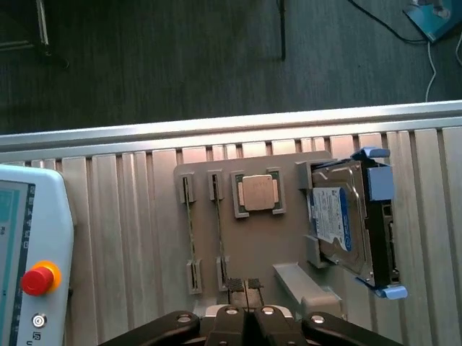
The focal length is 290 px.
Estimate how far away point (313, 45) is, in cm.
128.6
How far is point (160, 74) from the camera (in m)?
1.24
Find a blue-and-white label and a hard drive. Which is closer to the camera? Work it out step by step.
Blue-and-white label: at (328, 201), depth ≈ 29.5 cm
Hard drive: at (350, 196), depth ≈ 24.5 cm
Compare the depths: 24.5 < 29.5
Closer to the camera: hard drive
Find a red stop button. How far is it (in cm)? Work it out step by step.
Location: (37, 280)
Endpoints: (33, 269), (42, 294)
Size in pixels = √((42 - 33)² + (294 - 269)²) = 27 px
Physical size ≈ 2.9 cm
Depth = focal length × physical size / size in pixels = 290 × 2.9 / 27 = 31.1 cm
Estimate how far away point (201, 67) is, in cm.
125.0
